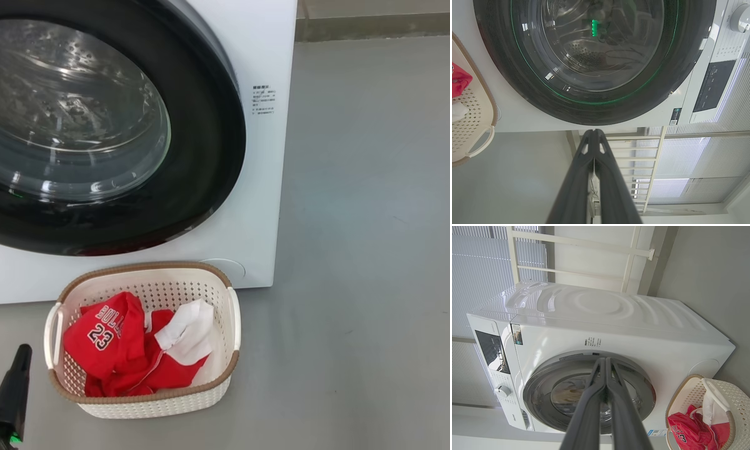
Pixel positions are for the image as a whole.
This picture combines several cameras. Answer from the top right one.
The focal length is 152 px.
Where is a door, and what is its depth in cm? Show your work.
Location: (519, 78)
Endpoints: (494, 62), (695, 62)
Size in pixels = 695 − 494 = 201 px
Real size ≈ 46.9 cm
Distance = focal length × real size ÷ size in pixels = 152 × 46.9 ÷ 201 = 35.5 cm
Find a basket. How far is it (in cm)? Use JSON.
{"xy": [484, 90], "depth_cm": 45.0}
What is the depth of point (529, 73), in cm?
38.0
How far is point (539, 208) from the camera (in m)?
1.015
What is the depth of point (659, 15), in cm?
32.1
